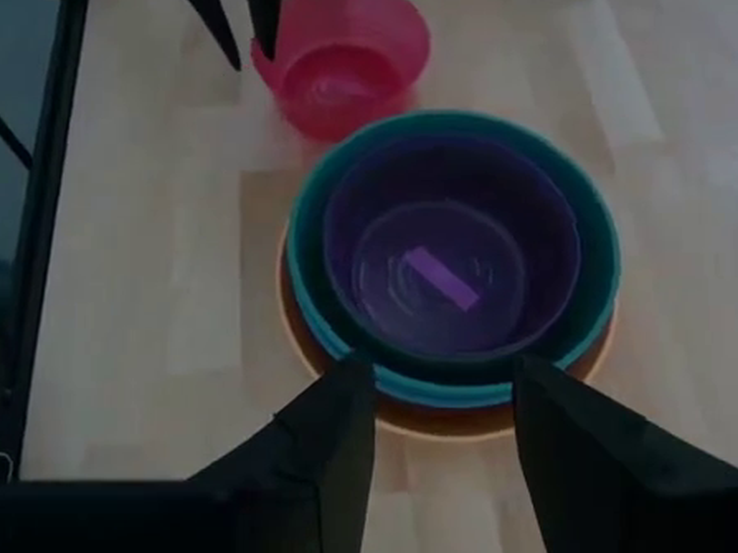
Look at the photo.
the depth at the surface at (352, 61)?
40.3 centimetres.
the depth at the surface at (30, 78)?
40.2 centimetres.
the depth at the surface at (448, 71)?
40.5 centimetres.
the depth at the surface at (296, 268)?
23.4 centimetres.
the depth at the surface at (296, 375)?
30.4 centimetres.
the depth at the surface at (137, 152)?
37.1 centimetres.
